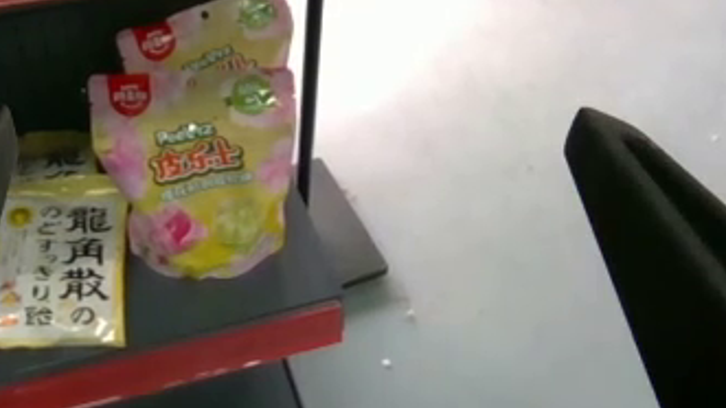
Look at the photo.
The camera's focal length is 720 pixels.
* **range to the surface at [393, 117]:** 1.705 m
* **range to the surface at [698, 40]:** 2.057 m
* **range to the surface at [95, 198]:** 0.699 m
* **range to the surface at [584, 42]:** 1.982 m
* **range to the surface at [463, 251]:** 1.489 m
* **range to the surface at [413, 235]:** 1.493 m
